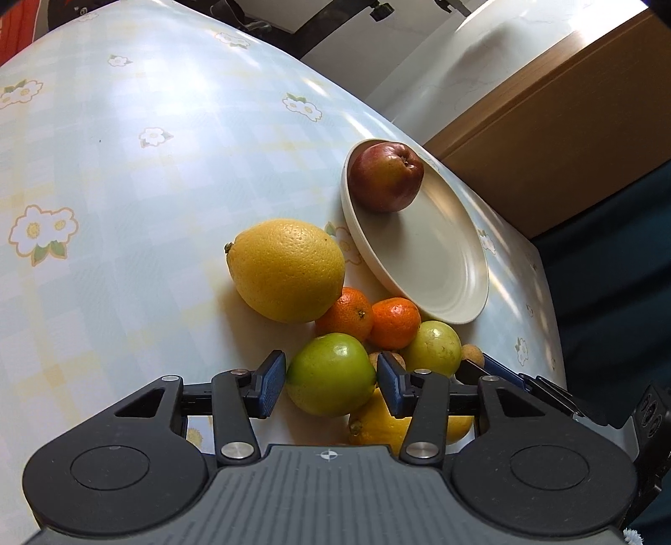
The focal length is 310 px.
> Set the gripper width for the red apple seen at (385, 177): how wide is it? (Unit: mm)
About 57 millimetres
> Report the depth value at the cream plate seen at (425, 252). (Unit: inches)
About 11.6 inches
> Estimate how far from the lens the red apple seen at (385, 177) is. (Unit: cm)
About 23.0 centimetres
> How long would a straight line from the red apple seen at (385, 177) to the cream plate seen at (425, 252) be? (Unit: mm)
About 96 millimetres
